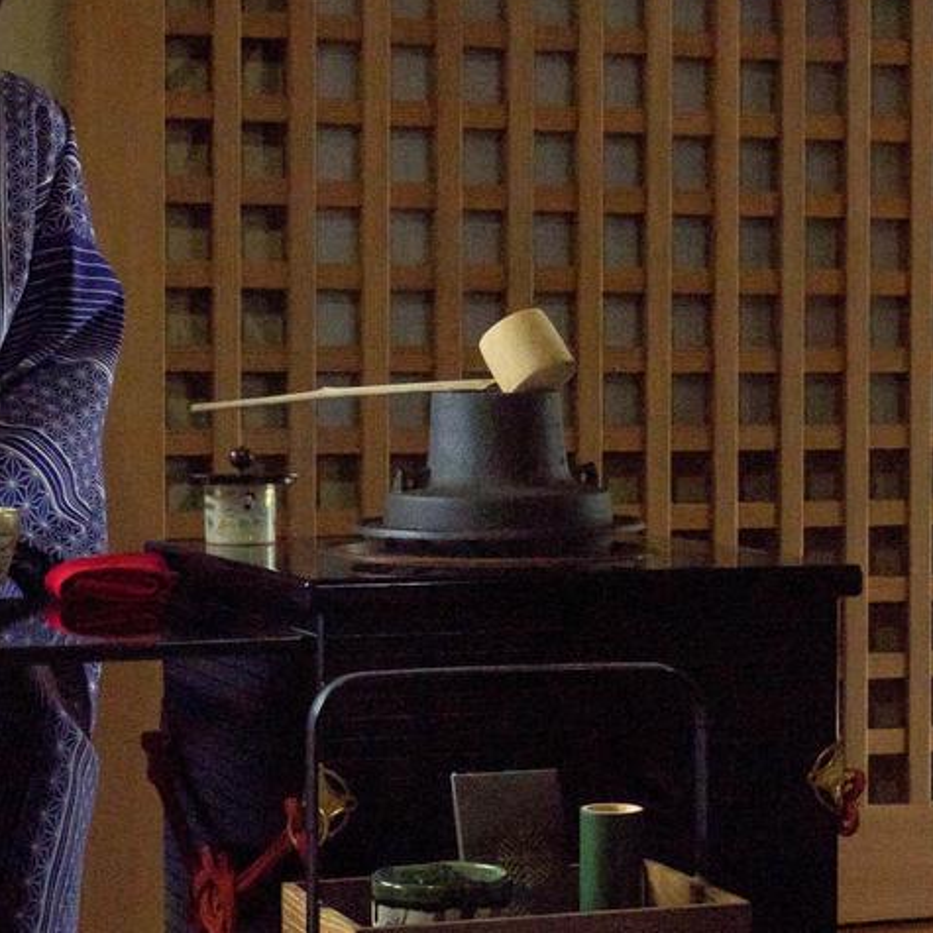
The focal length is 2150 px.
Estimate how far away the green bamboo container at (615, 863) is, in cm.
185.4
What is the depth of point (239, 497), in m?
2.359
